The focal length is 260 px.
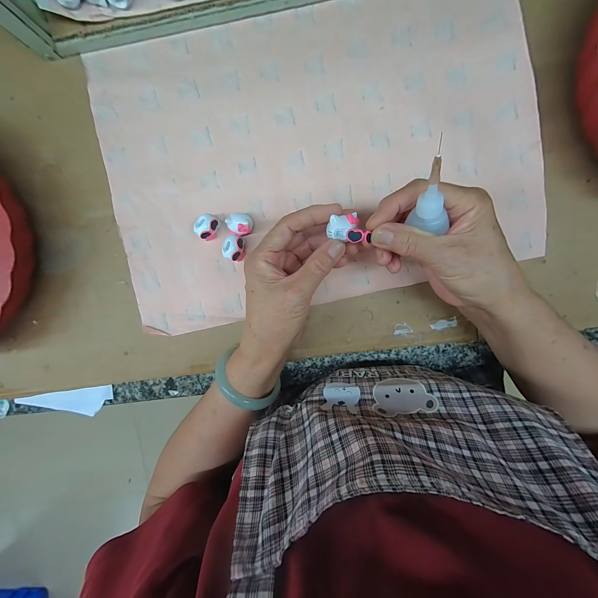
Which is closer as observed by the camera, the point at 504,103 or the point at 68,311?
the point at 504,103

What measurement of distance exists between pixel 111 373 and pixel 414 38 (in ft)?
1.571

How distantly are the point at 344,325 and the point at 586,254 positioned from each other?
264 millimetres

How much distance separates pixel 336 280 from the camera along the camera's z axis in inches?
11.13

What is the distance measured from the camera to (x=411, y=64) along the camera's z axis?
0.260 m

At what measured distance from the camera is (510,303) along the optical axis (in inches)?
7.40

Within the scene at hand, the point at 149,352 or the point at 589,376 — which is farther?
the point at 149,352

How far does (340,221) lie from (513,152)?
0.697ft

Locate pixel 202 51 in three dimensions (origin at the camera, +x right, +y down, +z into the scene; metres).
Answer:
(-0.097, -0.247, 0.262)

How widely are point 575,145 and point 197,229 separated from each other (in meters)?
0.386

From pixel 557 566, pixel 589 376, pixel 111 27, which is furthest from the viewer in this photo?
pixel 111 27

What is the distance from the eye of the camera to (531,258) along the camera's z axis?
0.277 m

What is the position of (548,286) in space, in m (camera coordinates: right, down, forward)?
(0.267, -0.014, 0.281)

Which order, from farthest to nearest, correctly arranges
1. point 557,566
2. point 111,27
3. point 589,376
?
1. point 111,27
2. point 589,376
3. point 557,566

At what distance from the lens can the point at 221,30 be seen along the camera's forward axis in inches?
10.29

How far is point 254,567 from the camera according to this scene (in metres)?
0.145

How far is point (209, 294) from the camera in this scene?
0.287m

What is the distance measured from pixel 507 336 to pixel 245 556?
0.241 metres

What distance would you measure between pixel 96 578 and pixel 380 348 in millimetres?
306

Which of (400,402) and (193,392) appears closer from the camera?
(400,402)

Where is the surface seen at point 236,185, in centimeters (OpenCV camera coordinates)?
(-6.6, -12.0, 27.6)

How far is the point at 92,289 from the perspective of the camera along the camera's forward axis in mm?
294

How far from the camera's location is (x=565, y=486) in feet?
0.498
